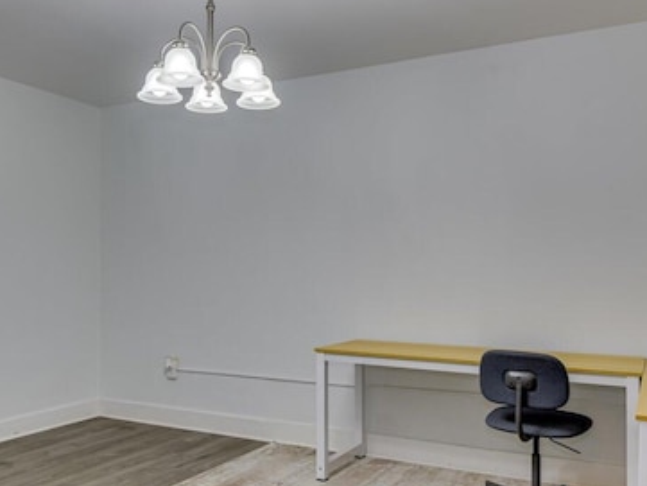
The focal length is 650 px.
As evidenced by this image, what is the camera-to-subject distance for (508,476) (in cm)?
388

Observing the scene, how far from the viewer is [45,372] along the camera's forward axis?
4876 mm

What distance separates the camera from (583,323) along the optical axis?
3796 millimetres

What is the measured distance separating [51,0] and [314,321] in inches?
101

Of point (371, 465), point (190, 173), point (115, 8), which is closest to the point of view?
point (115, 8)

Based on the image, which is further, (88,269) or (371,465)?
(88,269)

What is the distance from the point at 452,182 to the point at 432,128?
1.23 feet

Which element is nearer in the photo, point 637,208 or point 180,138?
point 637,208

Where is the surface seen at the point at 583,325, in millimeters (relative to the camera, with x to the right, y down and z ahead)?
(1480, 475, 3795)

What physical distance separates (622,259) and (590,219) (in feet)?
0.92

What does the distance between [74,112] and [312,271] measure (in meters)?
2.43

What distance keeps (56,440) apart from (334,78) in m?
3.25

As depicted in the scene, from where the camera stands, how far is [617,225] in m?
3.75

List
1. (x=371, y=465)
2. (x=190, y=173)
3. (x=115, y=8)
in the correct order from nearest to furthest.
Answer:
(x=115, y=8)
(x=371, y=465)
(x=190, y=173)

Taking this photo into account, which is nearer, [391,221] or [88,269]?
[391,221]

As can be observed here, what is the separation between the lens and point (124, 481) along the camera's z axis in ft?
12.0

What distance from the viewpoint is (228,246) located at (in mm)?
4837

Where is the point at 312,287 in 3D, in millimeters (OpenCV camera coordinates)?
(-81, 316, 4535)

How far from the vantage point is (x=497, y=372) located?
10.2ft

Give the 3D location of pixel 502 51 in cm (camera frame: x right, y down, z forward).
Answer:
(108, -116, 405)

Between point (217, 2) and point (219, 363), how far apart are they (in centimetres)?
262

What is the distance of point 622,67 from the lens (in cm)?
376

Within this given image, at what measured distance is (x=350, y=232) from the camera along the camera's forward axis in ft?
14.5
